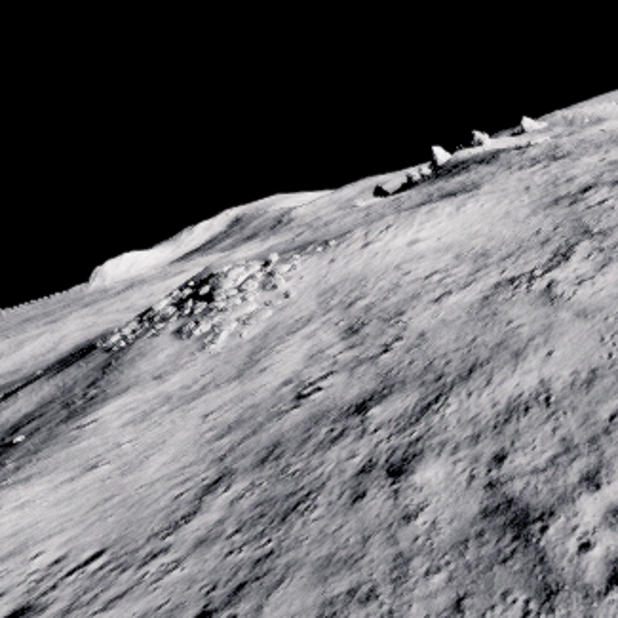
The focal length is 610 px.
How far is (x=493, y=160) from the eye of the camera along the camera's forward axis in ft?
203

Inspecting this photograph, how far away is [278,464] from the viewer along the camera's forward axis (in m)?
18.3

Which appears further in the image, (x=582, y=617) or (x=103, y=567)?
(x=103, y=567)

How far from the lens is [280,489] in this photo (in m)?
17.0

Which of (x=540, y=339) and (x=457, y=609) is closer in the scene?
(x=457, y=609)

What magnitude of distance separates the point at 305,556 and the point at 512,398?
716cm

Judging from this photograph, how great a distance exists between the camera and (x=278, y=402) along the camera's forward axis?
22474 millimetres

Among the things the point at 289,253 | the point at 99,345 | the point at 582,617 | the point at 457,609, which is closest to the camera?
the point at 582,617

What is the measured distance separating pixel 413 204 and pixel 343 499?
36.9m

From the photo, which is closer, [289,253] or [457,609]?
[457,609]

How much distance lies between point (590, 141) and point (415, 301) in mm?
36829

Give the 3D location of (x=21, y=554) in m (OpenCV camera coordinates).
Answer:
(-8.59, 7.21, 18.08)

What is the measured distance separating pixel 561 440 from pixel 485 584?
460cm

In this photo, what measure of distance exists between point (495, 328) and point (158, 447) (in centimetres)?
1263

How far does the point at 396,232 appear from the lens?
118ft

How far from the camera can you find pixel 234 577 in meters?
14.2

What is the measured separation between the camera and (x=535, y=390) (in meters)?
17.5

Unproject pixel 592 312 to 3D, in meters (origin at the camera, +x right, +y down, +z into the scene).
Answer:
(8.84, 0.00, 20.61)

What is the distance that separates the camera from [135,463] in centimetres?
2175

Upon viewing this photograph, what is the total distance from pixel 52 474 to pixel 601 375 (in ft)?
61.5

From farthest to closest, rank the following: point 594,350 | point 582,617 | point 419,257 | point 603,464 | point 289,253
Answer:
point 289,253
point 419,257
point 594,350
point 603,464
point 582,617

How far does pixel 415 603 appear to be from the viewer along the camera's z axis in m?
12.0

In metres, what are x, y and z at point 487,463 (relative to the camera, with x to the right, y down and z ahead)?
(4.04, 3.50, 15.25)
